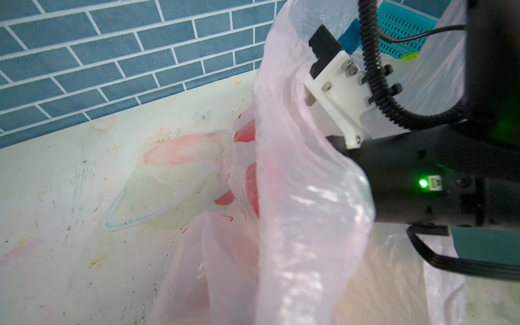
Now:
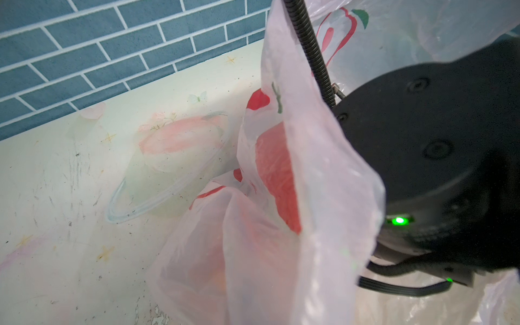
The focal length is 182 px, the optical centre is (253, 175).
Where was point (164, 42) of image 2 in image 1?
[176, 64]
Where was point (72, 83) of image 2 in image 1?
[88, 95]
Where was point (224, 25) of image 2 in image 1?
[233, 51]
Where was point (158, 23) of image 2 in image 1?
[172, 47]
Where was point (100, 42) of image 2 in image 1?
[117, 61]
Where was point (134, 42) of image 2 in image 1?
[149, 63]
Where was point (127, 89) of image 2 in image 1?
[138, 104]
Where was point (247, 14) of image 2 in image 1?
[255, 43]
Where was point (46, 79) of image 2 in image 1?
[65, 91]
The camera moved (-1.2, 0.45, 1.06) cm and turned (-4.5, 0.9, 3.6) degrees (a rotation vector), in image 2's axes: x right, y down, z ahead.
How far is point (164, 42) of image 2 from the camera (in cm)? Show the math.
In image 1: (176, 64)
Lens distortion: small, but non-square pixels can throw off triangulation
Depth by eye ≈ 42.3 cm
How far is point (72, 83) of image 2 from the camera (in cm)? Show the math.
In image 1: (88, 95)
Lens distortion: small
With the camera's turn undone = (88, 95) rotated by (4.5, -0.9, -3.6) degrees = (71, 87)
Shift in y = 87 - 83 = 4 px, too small to triangulate
Depth by eye ≈ 38.6 cm
